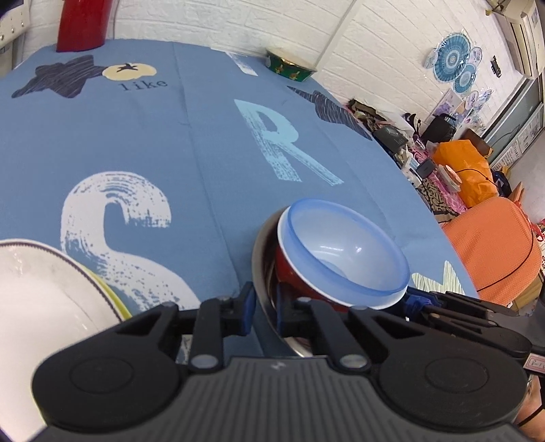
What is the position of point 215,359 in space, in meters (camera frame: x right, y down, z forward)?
(-0.018, 0.036, 0.060)

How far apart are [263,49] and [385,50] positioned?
50.0 cm

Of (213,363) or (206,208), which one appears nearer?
(213,363)

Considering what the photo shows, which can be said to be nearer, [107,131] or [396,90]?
[107,131]

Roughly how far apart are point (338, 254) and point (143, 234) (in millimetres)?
161

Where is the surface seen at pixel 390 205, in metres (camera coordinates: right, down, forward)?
(0.179, -0.033, 0.388)

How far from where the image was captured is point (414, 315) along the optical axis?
6.46 inches

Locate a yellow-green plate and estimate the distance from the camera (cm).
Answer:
(108,295), 11.1 cm

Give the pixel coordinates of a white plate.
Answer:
[34, 288]

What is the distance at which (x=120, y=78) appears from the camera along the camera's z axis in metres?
0.306

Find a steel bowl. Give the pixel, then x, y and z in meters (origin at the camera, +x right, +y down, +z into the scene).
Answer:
[263, 251], at (-0.012, 0.017, 0.167)

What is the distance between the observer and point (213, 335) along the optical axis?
72 mm

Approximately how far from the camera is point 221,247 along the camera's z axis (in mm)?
209

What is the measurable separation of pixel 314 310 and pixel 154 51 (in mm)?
631

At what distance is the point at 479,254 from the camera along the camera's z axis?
0.676 m

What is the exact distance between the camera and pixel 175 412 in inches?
1.55

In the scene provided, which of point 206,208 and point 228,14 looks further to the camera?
point 228,14

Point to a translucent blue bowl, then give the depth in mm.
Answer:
(344, 251), 208 mm

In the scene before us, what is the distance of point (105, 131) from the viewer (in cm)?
22.7

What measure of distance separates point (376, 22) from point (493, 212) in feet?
2.628

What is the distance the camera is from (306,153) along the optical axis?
0.371 metres
